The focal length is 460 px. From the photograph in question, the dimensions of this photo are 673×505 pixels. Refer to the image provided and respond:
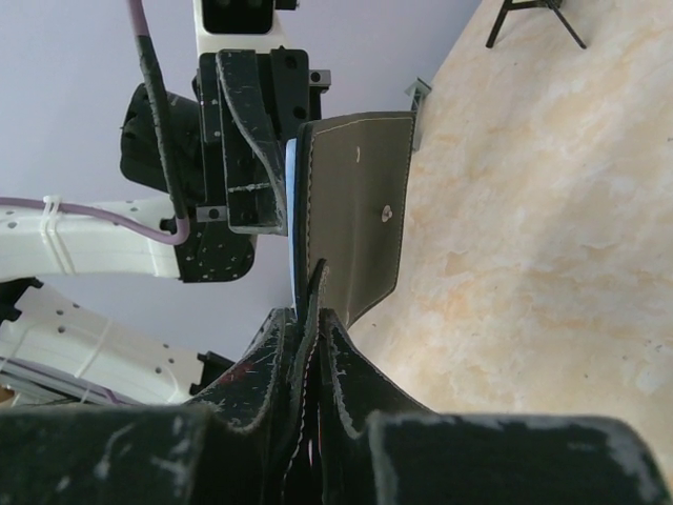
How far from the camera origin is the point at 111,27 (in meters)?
0.641

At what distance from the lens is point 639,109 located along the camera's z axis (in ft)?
1.188

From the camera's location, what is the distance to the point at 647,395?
261 millimetres

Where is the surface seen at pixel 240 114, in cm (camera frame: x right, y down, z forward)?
(-4.9, -7.0, 22.9)

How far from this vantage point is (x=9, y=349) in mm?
411

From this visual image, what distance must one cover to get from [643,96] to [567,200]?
0.098 m

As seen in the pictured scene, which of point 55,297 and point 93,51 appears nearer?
point 55,297

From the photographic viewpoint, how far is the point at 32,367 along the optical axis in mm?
676

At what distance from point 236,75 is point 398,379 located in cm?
32.7

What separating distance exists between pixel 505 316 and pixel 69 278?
0.680 m

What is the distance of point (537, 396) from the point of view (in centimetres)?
31.8

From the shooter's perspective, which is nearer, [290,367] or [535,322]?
[290,367]

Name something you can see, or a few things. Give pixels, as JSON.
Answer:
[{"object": "small silver snap", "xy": [386, 214]}]

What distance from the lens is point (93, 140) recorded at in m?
0.678

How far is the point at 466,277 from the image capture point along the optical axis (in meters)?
0.440

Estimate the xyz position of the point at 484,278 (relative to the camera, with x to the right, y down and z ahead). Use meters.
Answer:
(0.134, 0.024, 0.419)

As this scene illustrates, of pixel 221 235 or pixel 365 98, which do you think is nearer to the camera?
pixel 221 235

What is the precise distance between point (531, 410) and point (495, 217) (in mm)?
193
